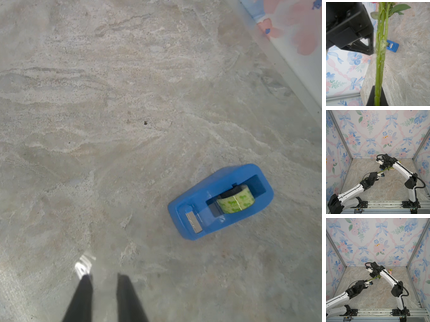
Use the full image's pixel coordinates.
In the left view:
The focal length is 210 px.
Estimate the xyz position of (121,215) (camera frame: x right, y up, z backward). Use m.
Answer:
(-0.058, -0.072, -0.296)

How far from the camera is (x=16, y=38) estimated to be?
29.5cm

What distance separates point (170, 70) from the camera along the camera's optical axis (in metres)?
0.352

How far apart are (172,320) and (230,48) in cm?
39.1

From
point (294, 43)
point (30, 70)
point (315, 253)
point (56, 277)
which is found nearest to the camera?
point (56, 277)

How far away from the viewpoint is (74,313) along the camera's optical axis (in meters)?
0.073

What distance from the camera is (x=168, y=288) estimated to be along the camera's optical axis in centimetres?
29.8

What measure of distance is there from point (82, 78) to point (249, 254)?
0.341 m

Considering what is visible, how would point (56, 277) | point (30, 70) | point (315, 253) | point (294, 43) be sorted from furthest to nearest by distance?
point (294, 43), point (315, 253), point (30, 70), point (56, 277)

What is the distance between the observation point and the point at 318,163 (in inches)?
15.30

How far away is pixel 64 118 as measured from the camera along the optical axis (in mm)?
295

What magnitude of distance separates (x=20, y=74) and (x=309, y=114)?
1.485 ft

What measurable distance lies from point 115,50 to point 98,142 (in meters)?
0.143

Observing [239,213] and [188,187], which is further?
[188,187]

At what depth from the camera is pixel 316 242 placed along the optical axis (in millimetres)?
366

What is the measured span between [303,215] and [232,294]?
150 millimetres

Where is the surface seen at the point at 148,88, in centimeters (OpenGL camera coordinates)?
(-2.3, 10.6, -33.7)

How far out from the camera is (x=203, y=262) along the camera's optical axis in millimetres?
317

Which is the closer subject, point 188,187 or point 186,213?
point 186,213

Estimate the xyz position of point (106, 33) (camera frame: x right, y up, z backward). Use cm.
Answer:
(-8.9, 19.1, -33.5)

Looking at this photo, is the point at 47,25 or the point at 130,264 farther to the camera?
the point at 47,25

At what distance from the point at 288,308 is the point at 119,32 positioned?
44.7 cm

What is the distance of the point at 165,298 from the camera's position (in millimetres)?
294
